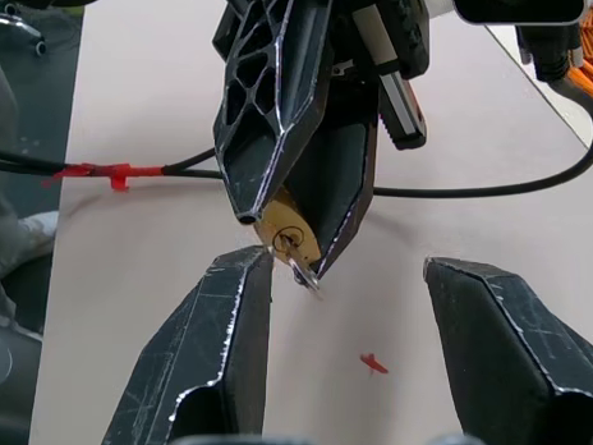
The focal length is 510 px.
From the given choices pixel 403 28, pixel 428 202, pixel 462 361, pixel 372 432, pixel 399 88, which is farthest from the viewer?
pixel 428 202

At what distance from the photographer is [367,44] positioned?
14.5 cm

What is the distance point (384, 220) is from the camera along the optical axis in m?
0.320

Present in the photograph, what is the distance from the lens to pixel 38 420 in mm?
230

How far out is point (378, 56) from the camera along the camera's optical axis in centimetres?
14.9

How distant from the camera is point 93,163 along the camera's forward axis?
342mm

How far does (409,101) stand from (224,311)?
12.0 cm

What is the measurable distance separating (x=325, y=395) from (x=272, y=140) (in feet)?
0.549

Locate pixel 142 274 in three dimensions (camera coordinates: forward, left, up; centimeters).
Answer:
(28.6, 8.6, -2.9)

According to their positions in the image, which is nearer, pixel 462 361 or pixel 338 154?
pixel 462 361

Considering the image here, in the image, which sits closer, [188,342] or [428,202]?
[188,342]

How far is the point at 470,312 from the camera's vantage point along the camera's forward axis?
0.083 meters

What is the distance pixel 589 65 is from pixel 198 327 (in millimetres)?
444

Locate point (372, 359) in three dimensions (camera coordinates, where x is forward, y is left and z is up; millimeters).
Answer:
(254, -39, -70)

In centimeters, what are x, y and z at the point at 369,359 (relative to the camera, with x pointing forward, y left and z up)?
(25.4, -3.8, -7.0)

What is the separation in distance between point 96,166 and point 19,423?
0.209 meters

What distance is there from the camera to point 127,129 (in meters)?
0.366

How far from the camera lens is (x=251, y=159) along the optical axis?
0.359 feet

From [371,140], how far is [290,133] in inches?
2.09

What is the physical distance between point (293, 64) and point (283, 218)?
35 millimetres

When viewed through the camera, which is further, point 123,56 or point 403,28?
point 123,56

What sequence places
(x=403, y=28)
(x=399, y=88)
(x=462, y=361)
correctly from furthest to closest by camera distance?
(x=399, y=88) > (x=403, y=28) > (x=462, y=361)

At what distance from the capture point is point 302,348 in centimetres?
25.8
